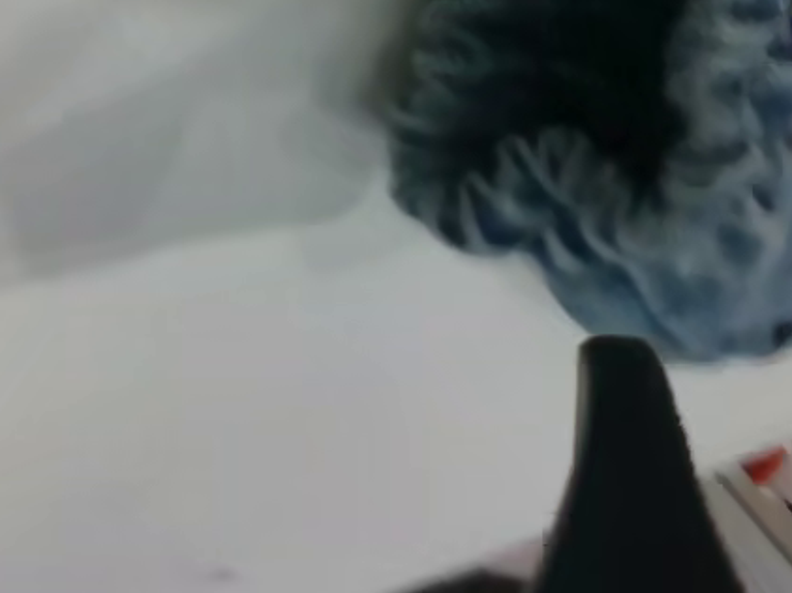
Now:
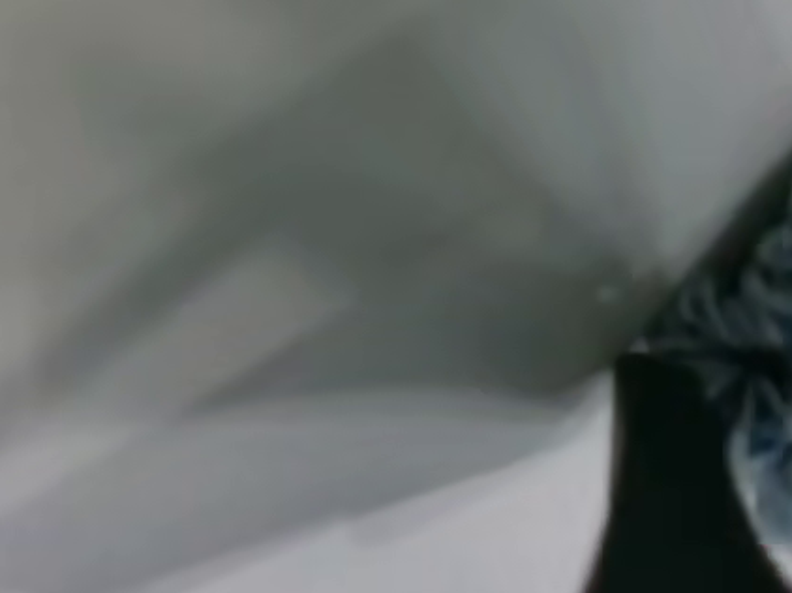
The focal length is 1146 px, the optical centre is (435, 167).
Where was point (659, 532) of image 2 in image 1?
on the gripper
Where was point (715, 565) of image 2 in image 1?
on the gripper
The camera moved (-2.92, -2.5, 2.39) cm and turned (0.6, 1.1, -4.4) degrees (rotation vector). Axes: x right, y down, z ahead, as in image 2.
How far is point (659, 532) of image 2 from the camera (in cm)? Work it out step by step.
Match in image 1: it moves with the camera, so can't triangulate
Estimated depth ≈ 8.9 cm
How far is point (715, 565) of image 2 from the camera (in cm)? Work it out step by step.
Match in image 1: it moves with the camera, so can't triangulate
Estimated depth ≈ 8.4 cm
